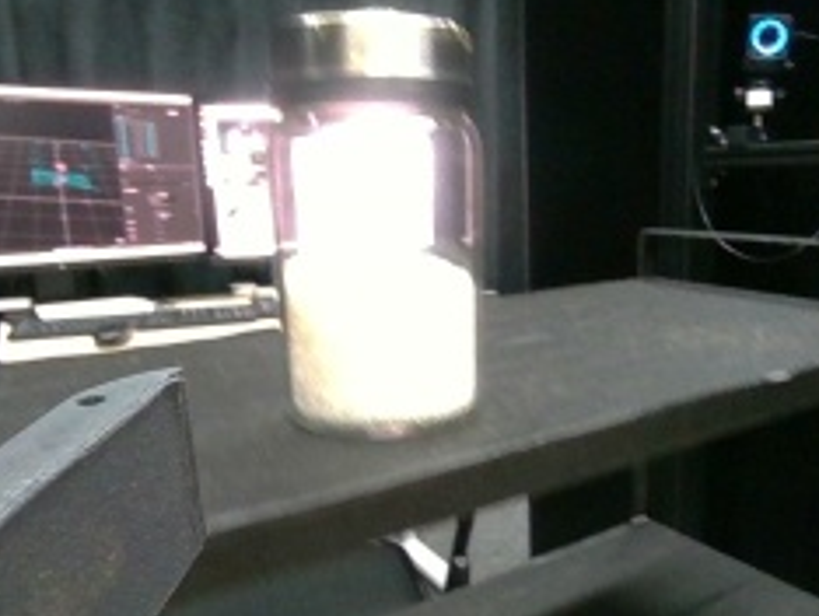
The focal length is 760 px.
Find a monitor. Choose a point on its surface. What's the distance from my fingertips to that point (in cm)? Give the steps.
Where the fingertips would meet: pixel (553, 401), depth ≈ 11.4 cm
Monitor: pixel (19, 176), depth ≈ 165.2 cm
Ahead = object depth - fingertip depth = 165.2 - 11.4 = 153.8 cm
Right of the fingertips ≈ -103.8 cm
Down from the fingertips ≈ -39.0 cm
Total distance = √(ahead² + right² + down²) = √(153.8² + (-103.8)² + (-39.0)²) = 189.6 cm
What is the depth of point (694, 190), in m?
1.394
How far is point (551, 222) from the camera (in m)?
1.422
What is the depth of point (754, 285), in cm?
139.2
